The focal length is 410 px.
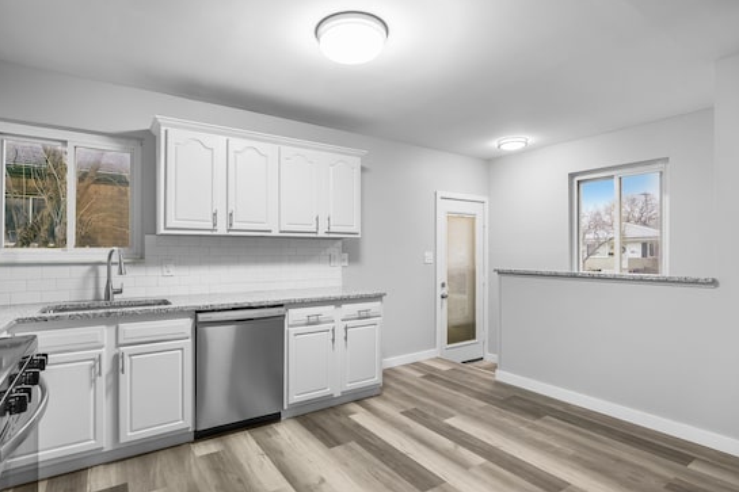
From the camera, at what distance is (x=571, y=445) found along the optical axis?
2.72 meters

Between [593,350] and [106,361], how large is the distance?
348 centimetres

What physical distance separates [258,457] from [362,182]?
278 cm

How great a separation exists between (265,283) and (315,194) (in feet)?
3.04

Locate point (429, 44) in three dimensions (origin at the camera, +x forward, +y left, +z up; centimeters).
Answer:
(251, -36, 125)

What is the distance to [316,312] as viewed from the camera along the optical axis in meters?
3.21

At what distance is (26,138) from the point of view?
8.88 ft

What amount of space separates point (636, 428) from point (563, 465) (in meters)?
0.93

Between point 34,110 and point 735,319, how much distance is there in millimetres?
4780

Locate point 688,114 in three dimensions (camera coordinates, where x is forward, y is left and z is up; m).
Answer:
(3.91, -2.95, 1.23)

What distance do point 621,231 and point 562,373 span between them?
6.40 ft

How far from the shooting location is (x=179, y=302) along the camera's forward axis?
2772 millimetres

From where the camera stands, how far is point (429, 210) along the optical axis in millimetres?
4956

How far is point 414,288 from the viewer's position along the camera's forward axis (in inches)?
188

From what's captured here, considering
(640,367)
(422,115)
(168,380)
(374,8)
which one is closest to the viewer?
(374,8)

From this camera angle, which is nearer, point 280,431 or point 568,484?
point 568,484

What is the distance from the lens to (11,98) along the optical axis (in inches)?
102

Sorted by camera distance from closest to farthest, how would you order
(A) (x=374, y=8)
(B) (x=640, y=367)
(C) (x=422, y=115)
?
1. (A) (x=374, y=8)
2. (B) (x=640, y=367)
3. (C) (x=422, y=115)

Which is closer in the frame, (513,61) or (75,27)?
(75,27)

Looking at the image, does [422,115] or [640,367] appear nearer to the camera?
[640,367]

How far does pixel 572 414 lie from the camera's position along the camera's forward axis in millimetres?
3238

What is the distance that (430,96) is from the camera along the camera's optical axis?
339cm

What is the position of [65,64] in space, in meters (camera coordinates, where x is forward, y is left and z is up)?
(2.62, 2.05, 1.22)
